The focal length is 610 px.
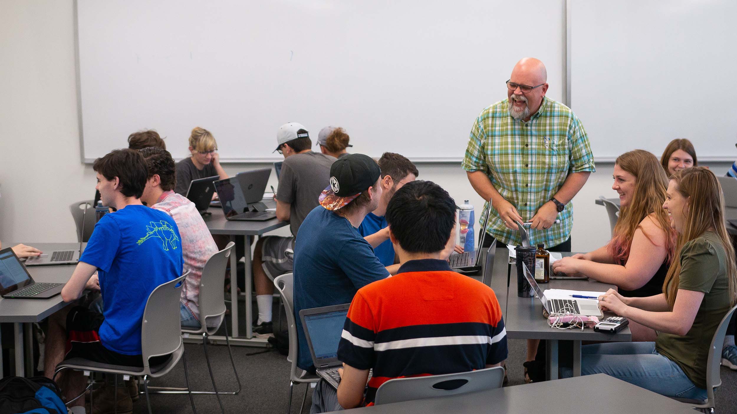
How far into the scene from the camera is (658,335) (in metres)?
2.29

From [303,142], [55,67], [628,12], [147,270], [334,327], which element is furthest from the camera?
[55,67]

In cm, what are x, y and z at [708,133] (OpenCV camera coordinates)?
(275, -59, 494)

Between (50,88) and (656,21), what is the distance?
550 cm

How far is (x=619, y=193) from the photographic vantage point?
2662 millimetres

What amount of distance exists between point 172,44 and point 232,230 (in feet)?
8.79

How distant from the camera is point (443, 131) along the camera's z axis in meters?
5.32

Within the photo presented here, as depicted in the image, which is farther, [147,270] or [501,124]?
[501,124]

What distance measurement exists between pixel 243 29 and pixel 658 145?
12.2 feet

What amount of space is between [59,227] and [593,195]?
5.09 meters

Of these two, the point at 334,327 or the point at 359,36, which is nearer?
the point at 334,327

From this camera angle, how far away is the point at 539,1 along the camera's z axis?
16.4 ft

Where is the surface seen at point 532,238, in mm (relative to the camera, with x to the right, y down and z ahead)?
(834, 159, 3094)

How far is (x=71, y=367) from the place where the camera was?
238cm

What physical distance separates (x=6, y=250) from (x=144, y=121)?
135 inches

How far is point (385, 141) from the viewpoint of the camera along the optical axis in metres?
5.41

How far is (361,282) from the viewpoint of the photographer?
75.7 inches

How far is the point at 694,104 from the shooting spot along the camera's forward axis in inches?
194

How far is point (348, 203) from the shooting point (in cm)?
201

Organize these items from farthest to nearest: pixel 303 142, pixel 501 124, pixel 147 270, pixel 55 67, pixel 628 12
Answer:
pixel 55 67 > pixel 628 12 > pixel 303 142 > pixel 501 124 > pixel 147 270

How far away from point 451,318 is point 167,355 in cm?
162

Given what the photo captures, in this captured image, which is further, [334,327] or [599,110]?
[599,110]

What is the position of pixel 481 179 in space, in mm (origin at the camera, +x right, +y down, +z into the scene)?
(592, -144, 3191)
